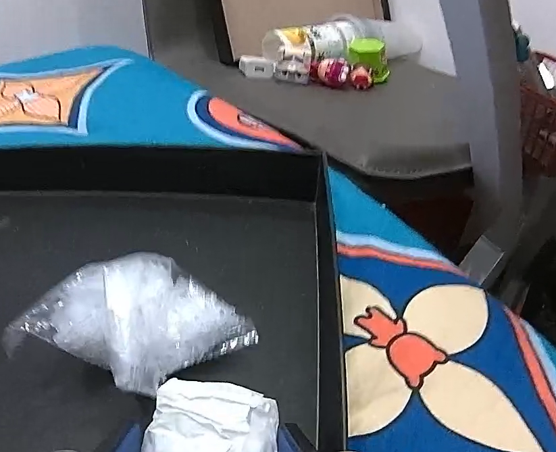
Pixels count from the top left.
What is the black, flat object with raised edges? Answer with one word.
Tray

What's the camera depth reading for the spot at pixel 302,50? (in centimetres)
62.6 centimetres.

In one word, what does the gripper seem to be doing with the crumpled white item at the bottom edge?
Grasping

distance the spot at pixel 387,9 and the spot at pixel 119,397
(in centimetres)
85.4 centimetres.

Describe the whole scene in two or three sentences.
A black tray sits on a colorful cloth with a blue background and large floral patterns, and it holds a crumpled clear plastic item. A crumpled white wad is at the bottom edge, between what look like the gripper's fingertips. Behind the tray is a dark chair seat with several small items on it, and part of a red basket shows at the right.

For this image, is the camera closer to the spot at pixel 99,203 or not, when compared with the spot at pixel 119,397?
No.

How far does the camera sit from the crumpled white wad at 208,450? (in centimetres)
11.5 centimetres.

